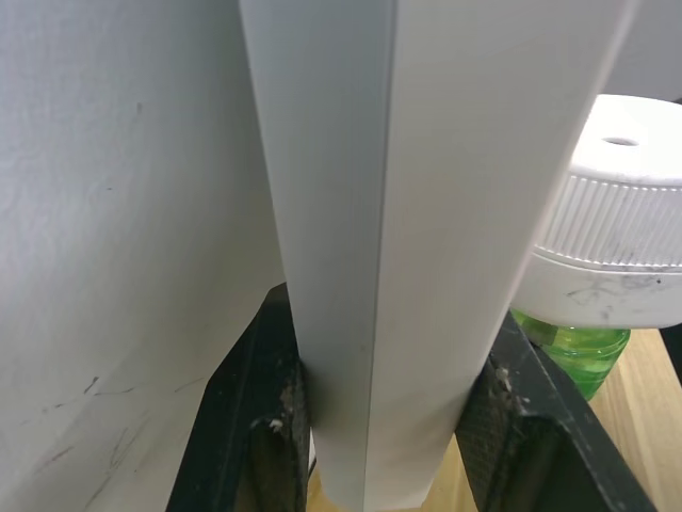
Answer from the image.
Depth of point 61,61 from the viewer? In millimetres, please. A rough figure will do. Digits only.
61
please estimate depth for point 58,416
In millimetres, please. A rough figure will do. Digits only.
80
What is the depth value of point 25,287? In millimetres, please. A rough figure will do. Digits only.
67
